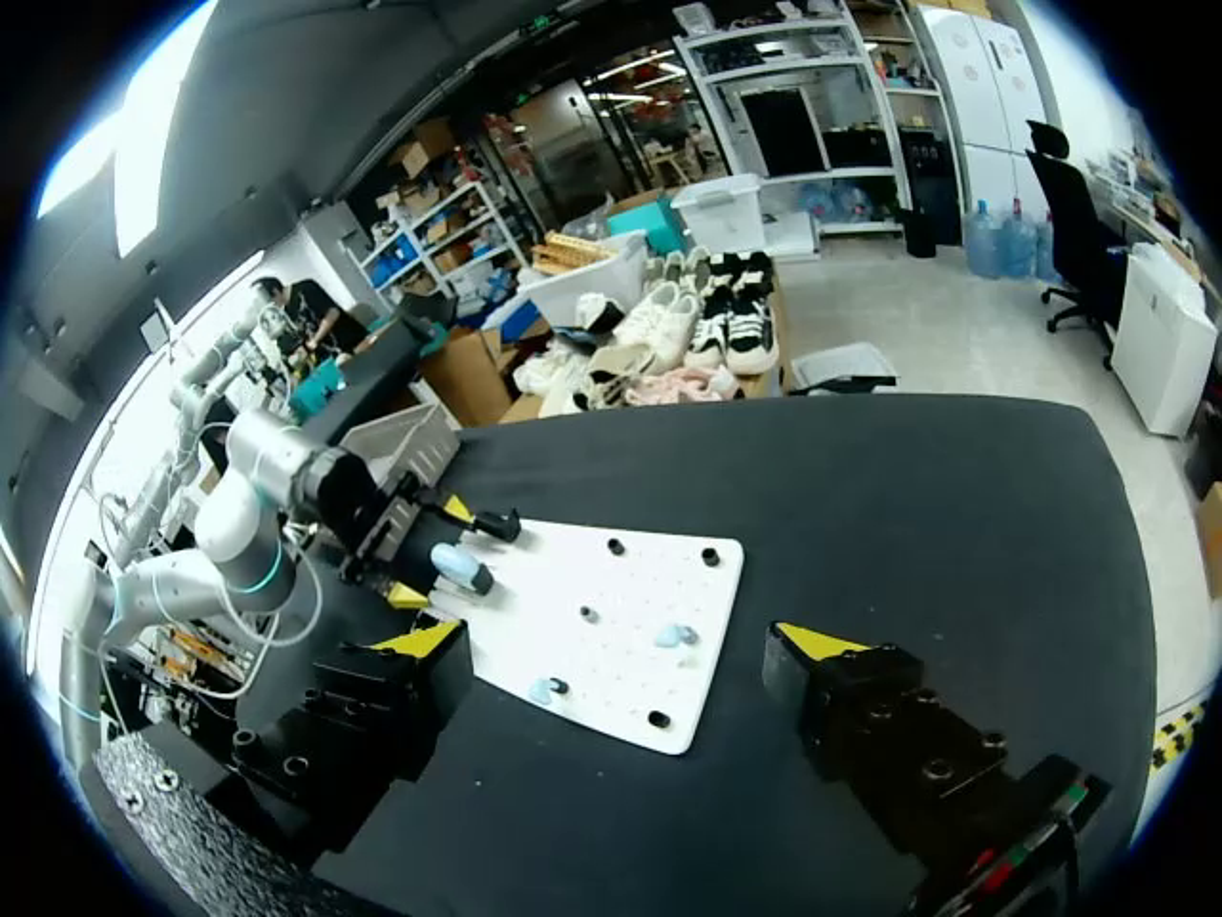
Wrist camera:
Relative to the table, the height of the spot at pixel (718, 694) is 0.0 centimeters.
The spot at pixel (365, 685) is 22.0 centimeters above the table.
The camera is 26.4 centimeters above the table.
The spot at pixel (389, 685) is 21.8 centimeters above the table.
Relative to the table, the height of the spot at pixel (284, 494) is 18.0 centimeters.
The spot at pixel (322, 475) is 17.8 centimeters above the table.
